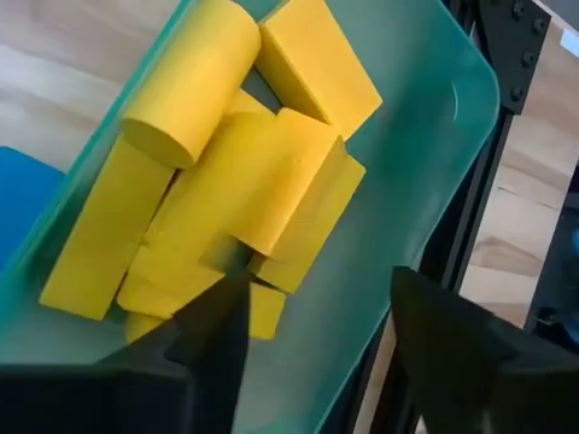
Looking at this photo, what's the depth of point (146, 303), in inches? 6.5in
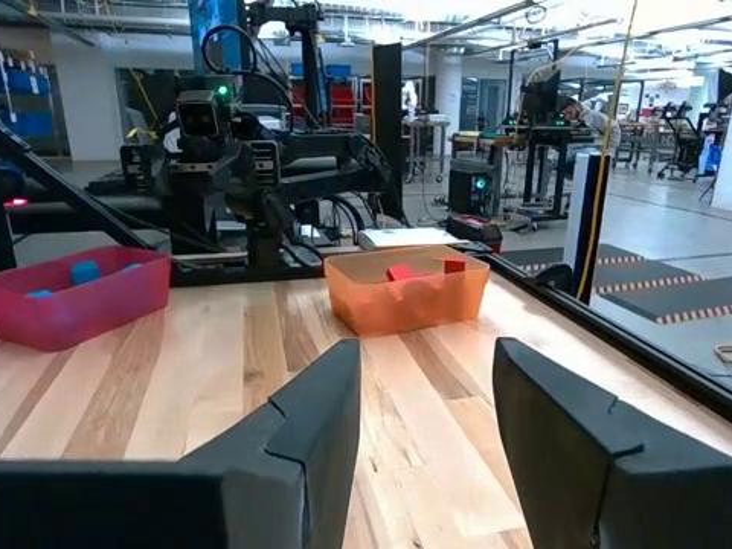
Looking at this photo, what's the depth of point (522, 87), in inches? 171.3in
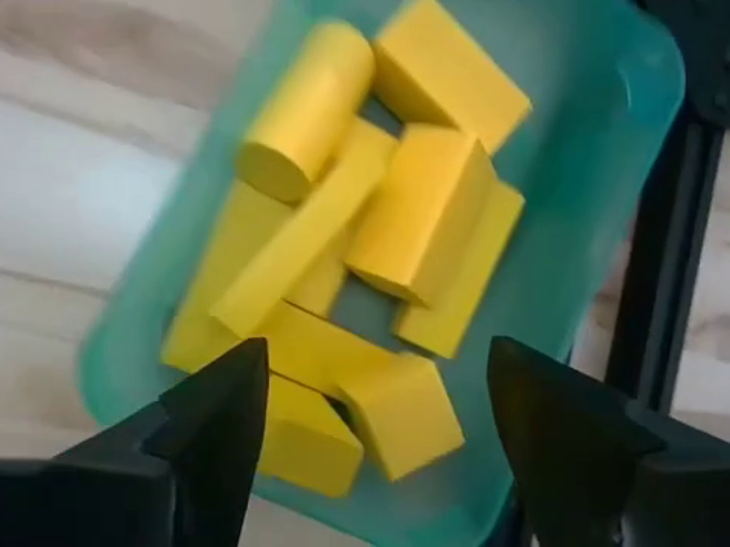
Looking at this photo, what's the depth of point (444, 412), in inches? 6.9in
